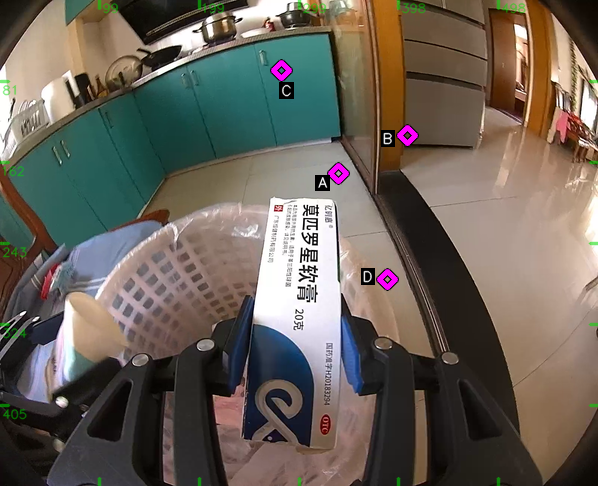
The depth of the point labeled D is 0.705m.
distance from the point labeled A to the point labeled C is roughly 0.699m
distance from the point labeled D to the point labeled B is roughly 1.009m
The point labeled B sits 1.198m from the camera.
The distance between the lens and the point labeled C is 1.050m.
